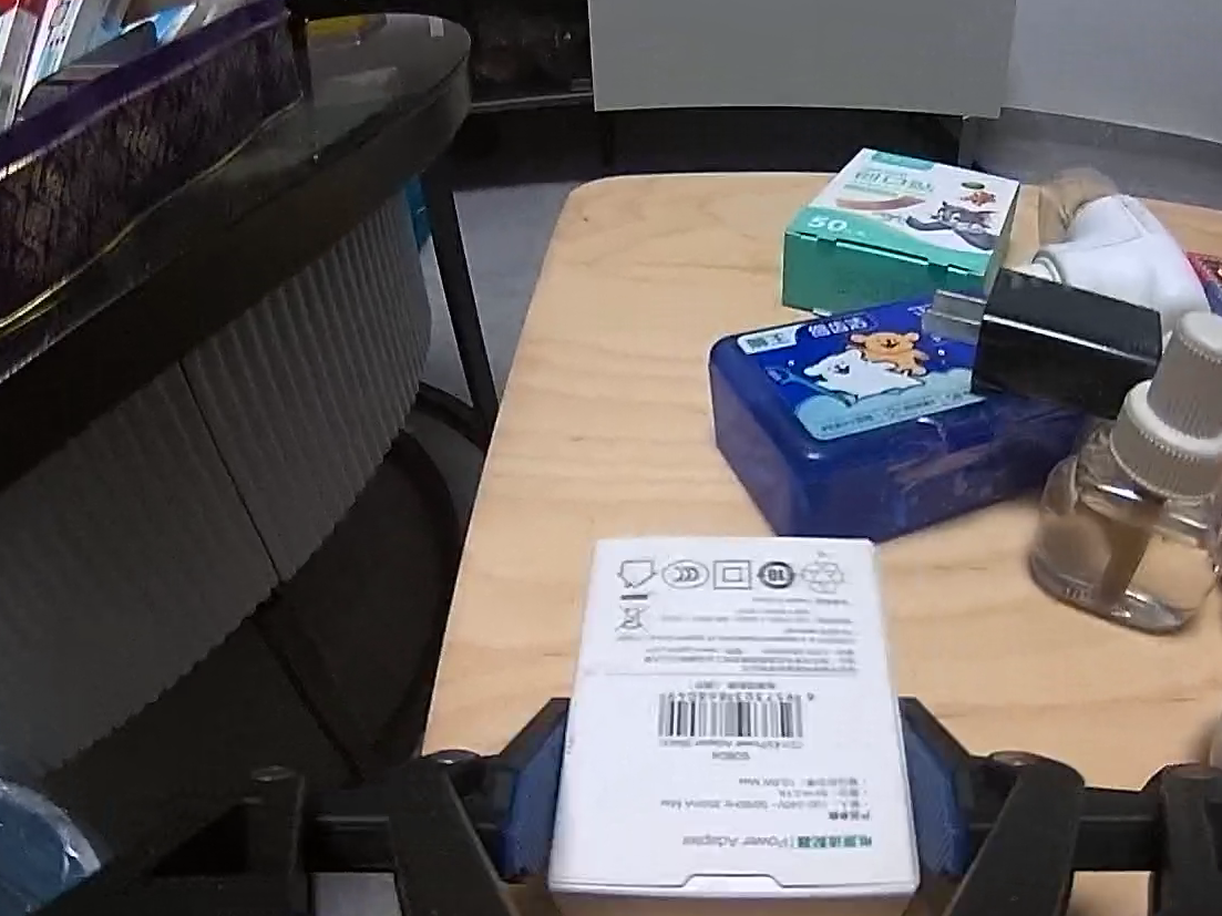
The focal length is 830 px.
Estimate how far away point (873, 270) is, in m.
0.266
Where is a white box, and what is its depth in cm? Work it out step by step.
Pixel: (735, 717)
Edges: (566, 736), (902, 736)
Size in pixels = 902 - 566 = 336 px
Physical size ~ 5.6 cm
Depth = focal length * physical size / size in pixels = 830 * 5.6 / 336 = 13.8 cm
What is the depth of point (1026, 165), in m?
1.463
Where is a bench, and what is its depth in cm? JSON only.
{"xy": [607, 462], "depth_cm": 23.1}
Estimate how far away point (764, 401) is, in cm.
19.8
